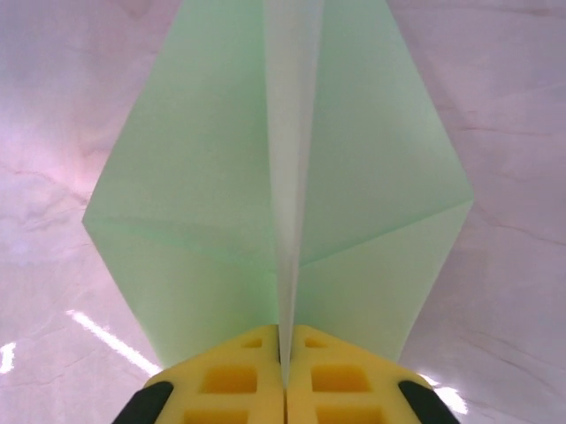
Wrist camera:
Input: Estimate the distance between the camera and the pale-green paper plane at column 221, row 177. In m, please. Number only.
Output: 0.106
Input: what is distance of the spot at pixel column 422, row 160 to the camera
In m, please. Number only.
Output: 0.092
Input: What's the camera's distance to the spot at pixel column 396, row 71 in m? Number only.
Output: 0.091
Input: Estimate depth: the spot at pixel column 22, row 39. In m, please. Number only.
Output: 0.130
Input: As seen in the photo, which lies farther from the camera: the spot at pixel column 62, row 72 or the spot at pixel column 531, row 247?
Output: spot at pixel column 62, row 72
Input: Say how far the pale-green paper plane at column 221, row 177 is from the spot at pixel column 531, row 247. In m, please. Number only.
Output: 0.086
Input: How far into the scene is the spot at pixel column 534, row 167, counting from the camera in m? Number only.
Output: 0.085
